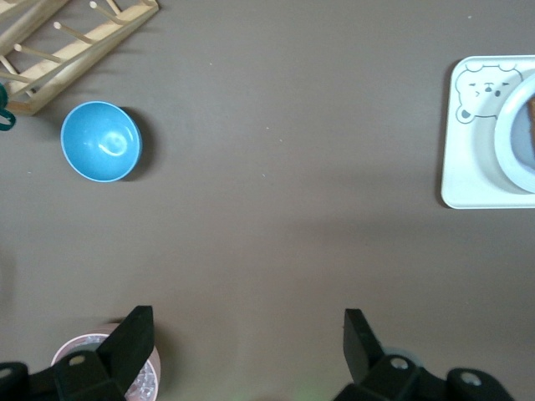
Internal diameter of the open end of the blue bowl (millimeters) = 125
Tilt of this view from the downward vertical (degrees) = 10
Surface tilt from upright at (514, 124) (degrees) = 88
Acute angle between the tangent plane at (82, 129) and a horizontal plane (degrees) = 44
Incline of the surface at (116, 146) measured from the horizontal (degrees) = 1
